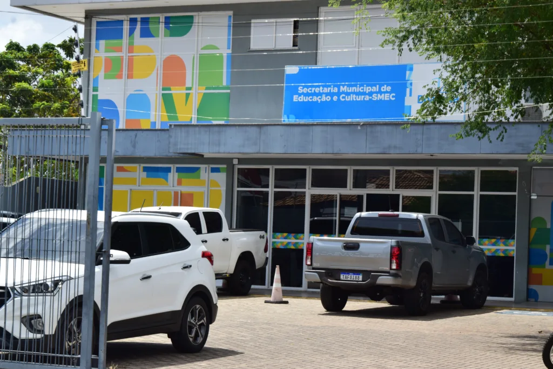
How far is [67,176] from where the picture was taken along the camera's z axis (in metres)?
8.12

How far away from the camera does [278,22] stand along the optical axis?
2416 cm

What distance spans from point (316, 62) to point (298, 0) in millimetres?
1935

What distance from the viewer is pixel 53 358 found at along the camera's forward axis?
8031mm

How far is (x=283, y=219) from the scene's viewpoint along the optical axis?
2327cm

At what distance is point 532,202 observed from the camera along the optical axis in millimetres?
20969

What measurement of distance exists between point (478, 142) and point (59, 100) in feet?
92.7

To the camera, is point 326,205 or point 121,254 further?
point 326,205

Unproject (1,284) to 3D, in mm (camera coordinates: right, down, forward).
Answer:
(-2745, 1002, 8359)

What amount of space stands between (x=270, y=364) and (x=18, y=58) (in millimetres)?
37275

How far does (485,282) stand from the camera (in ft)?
63.1

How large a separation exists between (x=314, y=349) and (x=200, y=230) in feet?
26.5

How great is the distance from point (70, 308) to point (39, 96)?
35.1 m

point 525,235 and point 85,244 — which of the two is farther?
point 525,235

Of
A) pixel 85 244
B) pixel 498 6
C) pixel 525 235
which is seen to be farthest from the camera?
pixel 525 235

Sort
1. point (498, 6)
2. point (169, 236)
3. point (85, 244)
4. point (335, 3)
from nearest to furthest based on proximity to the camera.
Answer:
1. point (85, 244)
2. point (169, 236)
3. point (498, 6)
4. point (335, 3)

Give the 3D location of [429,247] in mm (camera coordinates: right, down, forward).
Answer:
(3055, 1261, 16719)

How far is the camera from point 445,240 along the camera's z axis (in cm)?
1778

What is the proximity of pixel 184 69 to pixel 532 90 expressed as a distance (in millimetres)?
13220

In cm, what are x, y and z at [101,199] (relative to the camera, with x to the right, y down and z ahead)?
(-511, 43, 2452)

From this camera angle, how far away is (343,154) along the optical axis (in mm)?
20938

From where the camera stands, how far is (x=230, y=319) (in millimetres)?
15297
